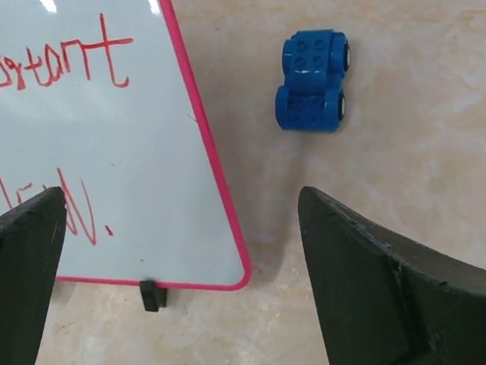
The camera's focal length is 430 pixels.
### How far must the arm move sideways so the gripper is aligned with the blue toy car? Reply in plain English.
109mm to the right or so.

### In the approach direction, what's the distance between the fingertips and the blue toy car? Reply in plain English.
189mm.

